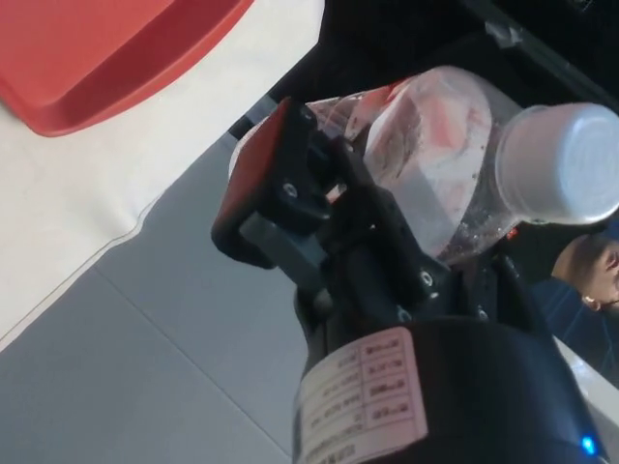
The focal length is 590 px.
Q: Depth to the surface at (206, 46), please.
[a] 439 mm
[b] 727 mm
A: [a]
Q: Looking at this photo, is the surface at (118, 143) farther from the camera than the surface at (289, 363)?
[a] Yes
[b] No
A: [b]
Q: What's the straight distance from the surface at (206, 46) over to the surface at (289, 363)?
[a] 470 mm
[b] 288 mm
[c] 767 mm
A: [c]
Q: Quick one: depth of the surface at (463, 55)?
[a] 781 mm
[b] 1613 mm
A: [b]
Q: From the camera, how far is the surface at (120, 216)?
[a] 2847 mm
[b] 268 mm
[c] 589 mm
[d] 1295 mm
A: [c]
